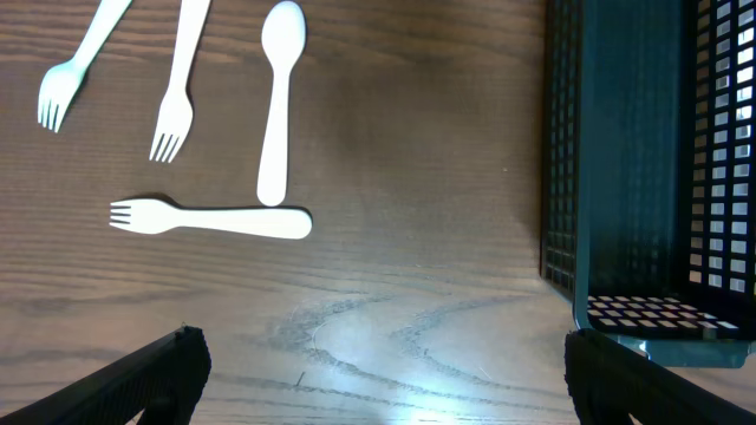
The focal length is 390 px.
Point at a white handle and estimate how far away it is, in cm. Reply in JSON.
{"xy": [285, 223], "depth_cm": 29.9}
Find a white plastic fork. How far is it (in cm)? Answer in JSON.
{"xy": [177, 113], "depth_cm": 29.9}
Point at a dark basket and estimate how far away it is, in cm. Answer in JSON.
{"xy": [650, 189], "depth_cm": 29.6}
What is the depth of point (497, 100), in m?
0.299
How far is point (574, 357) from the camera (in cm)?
8.9
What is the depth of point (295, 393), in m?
0.302
